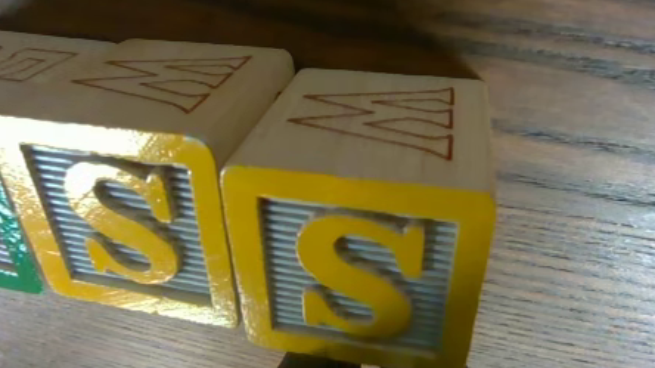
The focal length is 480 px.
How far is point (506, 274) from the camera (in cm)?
9.0
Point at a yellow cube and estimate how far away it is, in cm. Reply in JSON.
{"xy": [359, 203], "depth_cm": 5.1}
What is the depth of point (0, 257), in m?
0.070
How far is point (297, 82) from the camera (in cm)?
7.1
